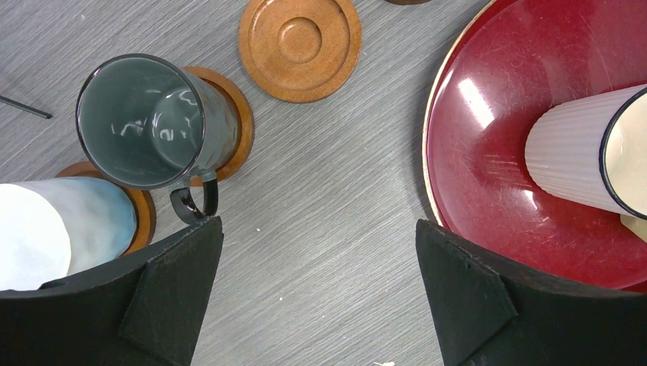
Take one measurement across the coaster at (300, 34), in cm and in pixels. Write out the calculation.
True span ~ 10.6 cm
Edge pixels: (239, 51), (358, 51)
Span in the image = 358 - 239 = 119 px
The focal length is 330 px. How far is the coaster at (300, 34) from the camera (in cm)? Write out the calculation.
Distance from the camera = focal length * true span / span in the image = 330 * 10.6 / 119 = 29.4 cm
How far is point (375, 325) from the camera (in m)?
0.325
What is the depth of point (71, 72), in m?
0.313
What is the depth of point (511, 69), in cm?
28.7
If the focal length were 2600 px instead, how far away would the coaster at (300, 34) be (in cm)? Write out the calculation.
Distance from the camera = focal length * true span / span in the image = 2600 * 10.6 / 119 = 231.6 cm
